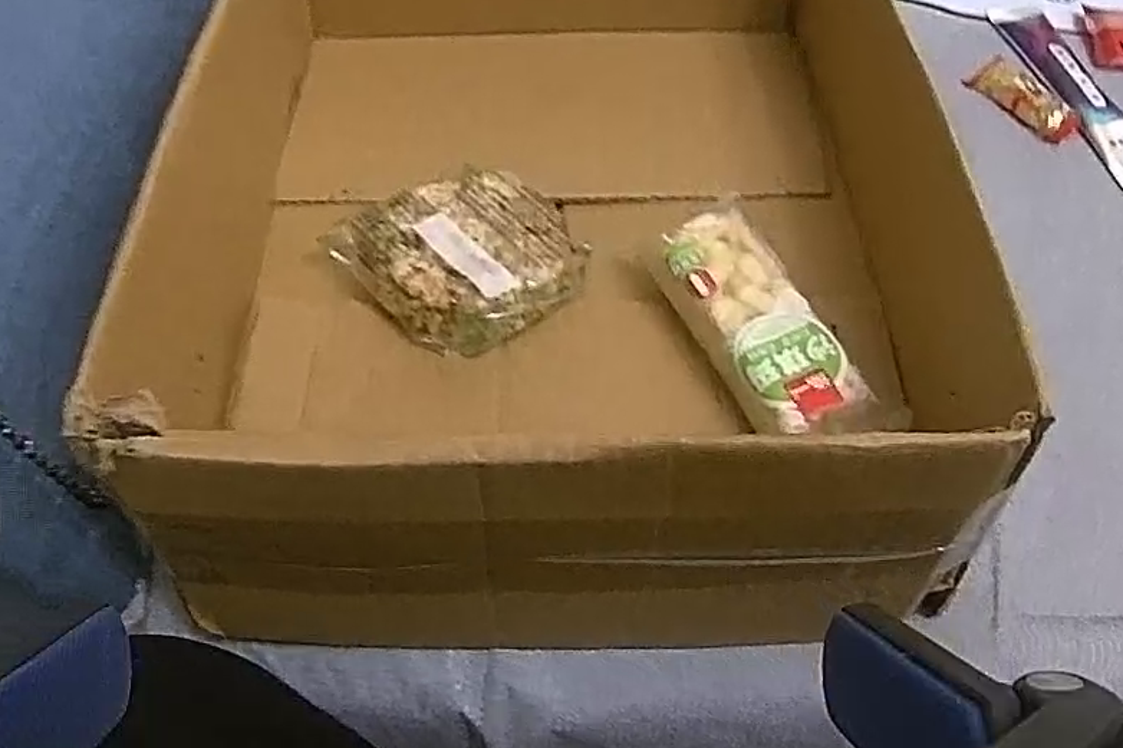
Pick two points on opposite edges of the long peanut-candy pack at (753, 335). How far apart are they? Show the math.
True size ≈ 4.4 cm
Edge pixels: (710, 364), (807, 300)
Size in the image = √((807 − 710)² + (364 − 300)²) = 116 px
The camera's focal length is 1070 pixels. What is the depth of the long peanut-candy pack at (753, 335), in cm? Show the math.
Distance = focal length × true size / size in the image = 1070 × 4.4 / 116 = 40.6 cm
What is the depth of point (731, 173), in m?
0.48
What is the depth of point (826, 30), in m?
0.48
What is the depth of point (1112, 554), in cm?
37.0
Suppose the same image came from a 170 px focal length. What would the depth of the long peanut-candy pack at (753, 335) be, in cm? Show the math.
Distance = focal length × true size / size in the image = 170 × 4.4 / 116 = 6.4 cm
